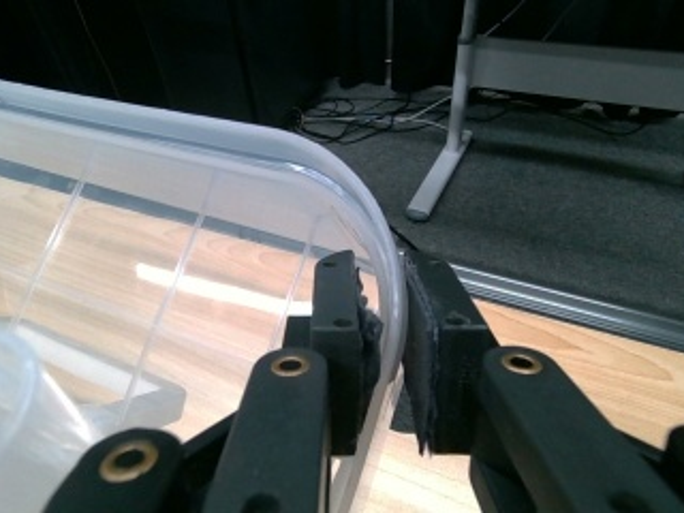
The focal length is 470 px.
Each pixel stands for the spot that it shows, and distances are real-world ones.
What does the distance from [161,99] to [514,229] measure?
117.3cm

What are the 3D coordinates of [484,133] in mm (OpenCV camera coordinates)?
(523, -453, 1708)

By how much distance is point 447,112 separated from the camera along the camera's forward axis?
1.81m

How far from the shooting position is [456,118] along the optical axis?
1490 mm

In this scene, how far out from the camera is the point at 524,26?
1494mm

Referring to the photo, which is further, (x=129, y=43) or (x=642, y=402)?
(x=129, y=43)

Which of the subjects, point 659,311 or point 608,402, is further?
point 659,311

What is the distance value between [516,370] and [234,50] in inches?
57.24

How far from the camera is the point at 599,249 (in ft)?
4.17

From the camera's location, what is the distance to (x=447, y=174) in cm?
148.5

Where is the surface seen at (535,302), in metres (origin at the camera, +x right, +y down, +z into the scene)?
(0.482, 0.115, 1.158)

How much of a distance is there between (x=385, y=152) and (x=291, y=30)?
52.2 centimetres

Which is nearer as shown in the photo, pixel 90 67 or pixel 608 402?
pixel 608 402

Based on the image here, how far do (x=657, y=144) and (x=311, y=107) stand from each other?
1.28 m

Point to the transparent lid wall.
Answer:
(212, 214)

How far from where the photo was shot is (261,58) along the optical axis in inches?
57.62

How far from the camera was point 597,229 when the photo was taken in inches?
52.04

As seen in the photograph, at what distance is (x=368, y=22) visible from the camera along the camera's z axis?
70.72 inches
